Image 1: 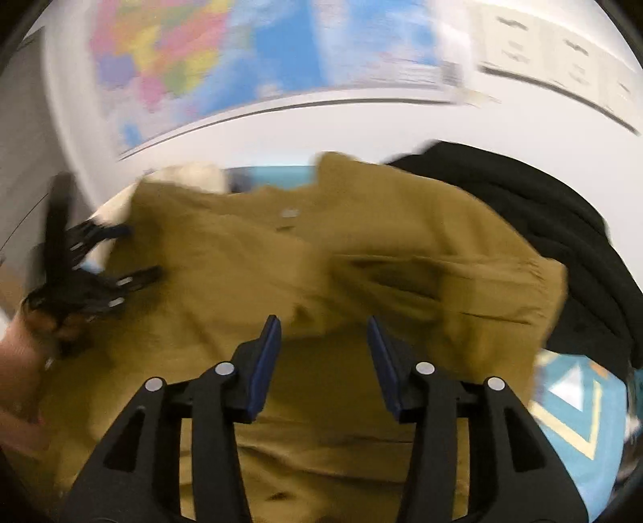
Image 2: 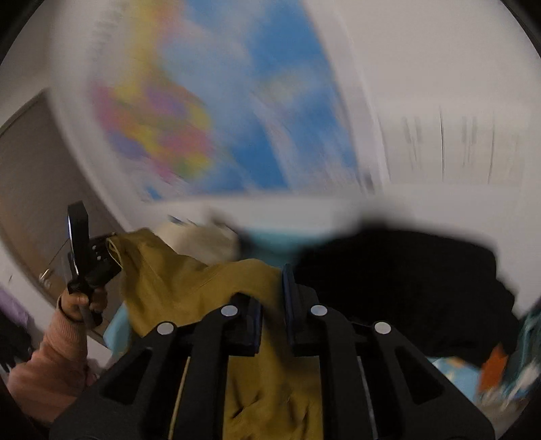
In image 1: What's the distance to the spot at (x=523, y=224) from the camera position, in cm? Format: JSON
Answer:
{"result_cm": 17.3}
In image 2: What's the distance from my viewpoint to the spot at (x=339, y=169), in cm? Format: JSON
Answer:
{"result_cm": 29.0}
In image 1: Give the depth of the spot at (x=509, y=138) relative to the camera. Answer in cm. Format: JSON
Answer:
{"result_cm": 18.7}
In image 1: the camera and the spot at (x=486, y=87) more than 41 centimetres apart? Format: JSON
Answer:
{"result": false}
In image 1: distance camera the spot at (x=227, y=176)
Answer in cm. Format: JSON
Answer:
{"result_cm": 39.4}
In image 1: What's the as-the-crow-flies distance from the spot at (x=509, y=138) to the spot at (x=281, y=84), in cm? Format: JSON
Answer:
{"result_cm": 30.0}
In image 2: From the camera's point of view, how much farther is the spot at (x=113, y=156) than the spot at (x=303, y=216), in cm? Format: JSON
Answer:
{"result_cm": 22.8}
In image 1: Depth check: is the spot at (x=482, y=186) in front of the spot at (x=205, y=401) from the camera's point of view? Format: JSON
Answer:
{"result": false}
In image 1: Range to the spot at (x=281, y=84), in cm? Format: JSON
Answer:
{"result_cm": 27.1}
